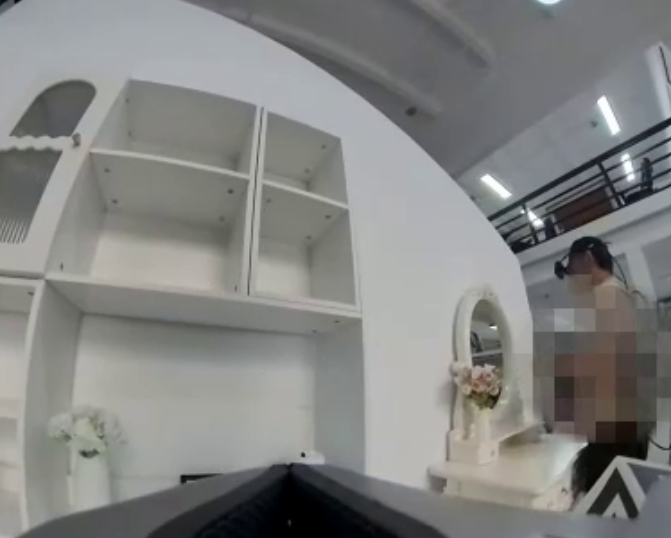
(1) Pixel (393, 180) or pixel (341, 295): which one is farther away from the camera? Format: JSON
Solution: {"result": "pixel (393, 180)"}
(2) Say the depth of pixel (167, 221). Give it in millimeters. Format: JSON
Solution: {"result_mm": 741}
(3) How far does pixel (214, 327) lie from the point of view of this shot, in millimeters? Format: JSON
Solution: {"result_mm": 698}
(4) Estimate the camera's range to pixel (347, 287). Give it in millimeters. Format: JSON
Solution: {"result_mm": 724}
(5) I need to know which of pixel (219, 103) and pixel (101, 250) is farther from the camera. Format: JSON
Solution: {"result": "pixel (219, 103)"}
